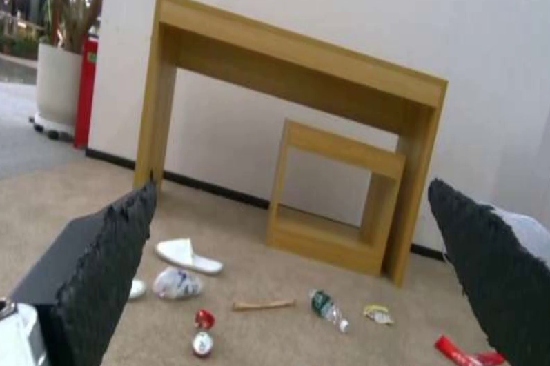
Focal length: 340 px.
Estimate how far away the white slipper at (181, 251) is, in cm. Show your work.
True size ≈ 24.0 cm
Edge pixels: (158, 243), (222, 266)
Size in pixels = √((222 − 158)² + (266 − 243)²) = 68 px
Distance from the camera = focal length × true size ÷ size in pixels = 340 × 24.0 ÷ 68 = 120.0 cm
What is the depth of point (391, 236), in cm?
165.8
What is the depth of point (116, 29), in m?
2.005
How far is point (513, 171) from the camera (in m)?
2.106
